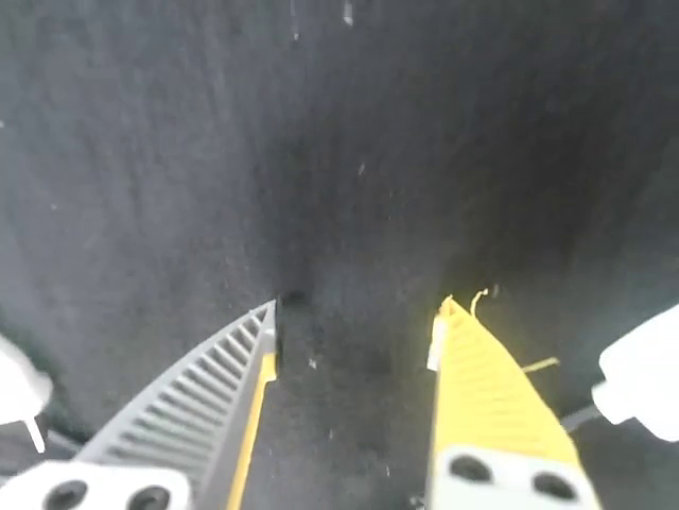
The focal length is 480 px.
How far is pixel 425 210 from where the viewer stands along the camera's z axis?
0.115 metres

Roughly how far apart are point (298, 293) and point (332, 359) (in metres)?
0.026

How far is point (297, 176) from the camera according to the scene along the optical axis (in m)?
0.108

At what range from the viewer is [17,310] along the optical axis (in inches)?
4.82

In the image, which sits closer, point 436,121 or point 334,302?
point 436,121

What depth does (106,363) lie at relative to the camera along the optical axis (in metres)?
0.135

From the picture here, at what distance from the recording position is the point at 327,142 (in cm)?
10.4

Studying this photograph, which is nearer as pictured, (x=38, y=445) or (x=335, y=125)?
(x=335, y=125)

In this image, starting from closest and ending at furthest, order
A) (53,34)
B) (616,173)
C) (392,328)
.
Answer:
(53,34)
(616,173)
(392,328)

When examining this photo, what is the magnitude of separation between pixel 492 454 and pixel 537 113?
69 mm

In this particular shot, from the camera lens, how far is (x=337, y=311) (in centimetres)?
12.9

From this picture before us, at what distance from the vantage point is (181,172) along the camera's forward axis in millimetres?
105

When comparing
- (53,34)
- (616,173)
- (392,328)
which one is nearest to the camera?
(53,34)

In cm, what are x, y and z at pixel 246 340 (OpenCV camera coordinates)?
(-1.8, 2.1, 10.9)

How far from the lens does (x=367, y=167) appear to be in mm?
108

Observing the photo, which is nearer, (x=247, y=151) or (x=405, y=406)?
(x=247, y=151)

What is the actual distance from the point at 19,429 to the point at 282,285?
98 millimetres

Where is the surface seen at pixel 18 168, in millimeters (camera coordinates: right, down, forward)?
(-65, -17, 103)

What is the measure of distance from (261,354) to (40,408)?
7.0 centimetres

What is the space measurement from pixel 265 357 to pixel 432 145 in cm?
6.0

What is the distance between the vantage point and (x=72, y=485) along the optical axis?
0.229ft

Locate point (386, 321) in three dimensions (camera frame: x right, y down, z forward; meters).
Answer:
(0.016, 0.020, 0.132)
